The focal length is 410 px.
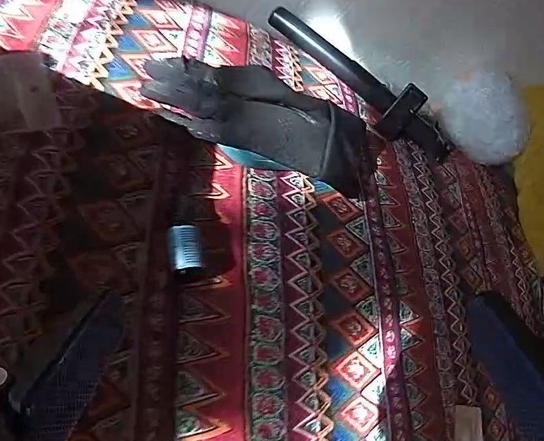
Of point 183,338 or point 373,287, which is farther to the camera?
point 373,287

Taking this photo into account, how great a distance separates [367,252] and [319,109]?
145mm

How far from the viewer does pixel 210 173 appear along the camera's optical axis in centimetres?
33.8

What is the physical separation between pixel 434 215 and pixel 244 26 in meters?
0.339

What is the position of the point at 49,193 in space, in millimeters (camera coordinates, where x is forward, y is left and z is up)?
(253, 152, 15)

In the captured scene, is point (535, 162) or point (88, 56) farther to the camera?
point (535, 162)

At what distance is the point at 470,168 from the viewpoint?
0.632 metres

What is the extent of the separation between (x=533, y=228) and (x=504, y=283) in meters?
0.198

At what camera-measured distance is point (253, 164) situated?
365mm

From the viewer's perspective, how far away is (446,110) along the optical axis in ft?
2.054

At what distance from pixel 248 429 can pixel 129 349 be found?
95 millimetres

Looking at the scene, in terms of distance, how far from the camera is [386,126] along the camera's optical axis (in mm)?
513

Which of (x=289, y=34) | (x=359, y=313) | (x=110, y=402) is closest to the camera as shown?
(x=110, y=402)

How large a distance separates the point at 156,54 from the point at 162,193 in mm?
153

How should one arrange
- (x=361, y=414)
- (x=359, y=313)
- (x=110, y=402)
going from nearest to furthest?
(x=110, y=402) → (x=361, y=414) → (x=359, y=313)

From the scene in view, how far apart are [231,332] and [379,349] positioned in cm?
14.3

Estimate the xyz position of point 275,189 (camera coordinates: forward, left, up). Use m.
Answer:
(0.369, -0.003, 0.028)

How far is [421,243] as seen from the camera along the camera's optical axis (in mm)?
453

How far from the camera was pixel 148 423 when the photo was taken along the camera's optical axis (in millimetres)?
224

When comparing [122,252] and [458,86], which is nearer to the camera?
[122,252]

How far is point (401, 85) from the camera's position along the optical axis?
632mm

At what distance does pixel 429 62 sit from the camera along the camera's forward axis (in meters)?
0.592

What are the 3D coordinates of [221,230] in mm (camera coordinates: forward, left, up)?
(319, 39, -8)
